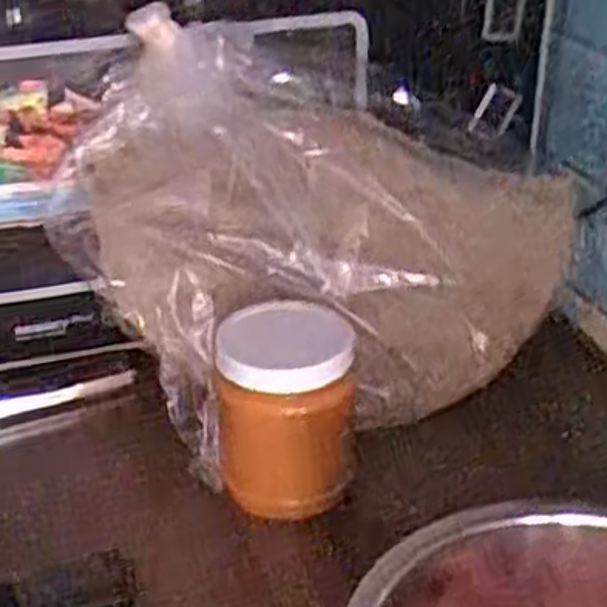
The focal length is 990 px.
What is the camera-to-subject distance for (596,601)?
1.747 feet

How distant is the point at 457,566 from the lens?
0.53 metres

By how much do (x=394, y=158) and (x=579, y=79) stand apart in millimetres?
159

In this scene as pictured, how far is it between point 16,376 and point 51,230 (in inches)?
5.78

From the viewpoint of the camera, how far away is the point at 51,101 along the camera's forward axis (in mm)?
712

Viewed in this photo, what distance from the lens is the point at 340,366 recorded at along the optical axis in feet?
2.10

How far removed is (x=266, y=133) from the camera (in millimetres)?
679

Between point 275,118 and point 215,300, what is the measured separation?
134mm

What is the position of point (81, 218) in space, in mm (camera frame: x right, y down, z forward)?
(-166, -63, 739)

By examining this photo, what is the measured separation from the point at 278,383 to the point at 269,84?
0.666ft

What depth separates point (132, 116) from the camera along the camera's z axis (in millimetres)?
657

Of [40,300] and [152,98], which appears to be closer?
[152,98]

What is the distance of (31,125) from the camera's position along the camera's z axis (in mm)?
718

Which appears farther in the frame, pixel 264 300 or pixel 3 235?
pixel 3 235

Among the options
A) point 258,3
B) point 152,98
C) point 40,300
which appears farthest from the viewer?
point 40,300

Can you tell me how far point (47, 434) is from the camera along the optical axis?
787 millimetres

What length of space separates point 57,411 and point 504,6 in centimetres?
46.5

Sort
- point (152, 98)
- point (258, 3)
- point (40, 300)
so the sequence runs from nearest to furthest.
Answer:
point (152, 98) → point (258, 3) → point (40, 300)

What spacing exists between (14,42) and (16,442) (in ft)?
1.01

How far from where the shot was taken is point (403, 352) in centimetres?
76.0

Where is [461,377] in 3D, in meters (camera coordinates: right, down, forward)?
(0.122, 0.058, 0.774)

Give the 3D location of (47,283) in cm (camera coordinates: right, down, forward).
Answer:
(-20.3, -1.6, 78.1)
